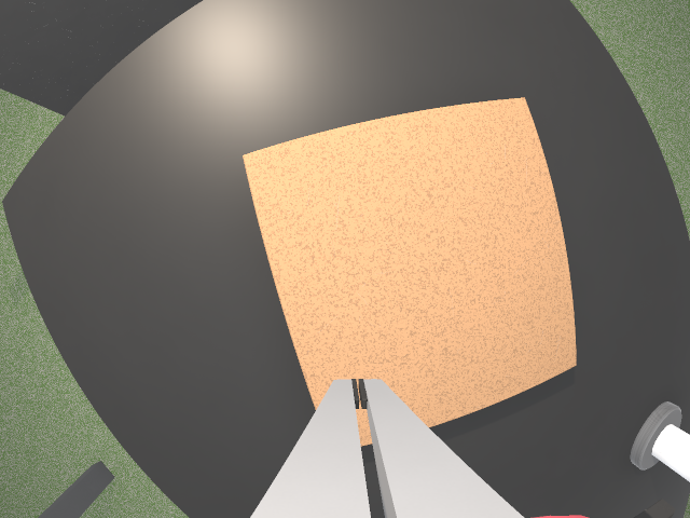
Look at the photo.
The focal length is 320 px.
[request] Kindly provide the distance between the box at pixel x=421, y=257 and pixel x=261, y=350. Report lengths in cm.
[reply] The distance is about 12.1 centimetres.
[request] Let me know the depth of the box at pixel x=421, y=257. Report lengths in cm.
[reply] Roughly 18.5 centimetres from the viewpoint.
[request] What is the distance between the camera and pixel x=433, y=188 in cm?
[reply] 18.2 centimetres.
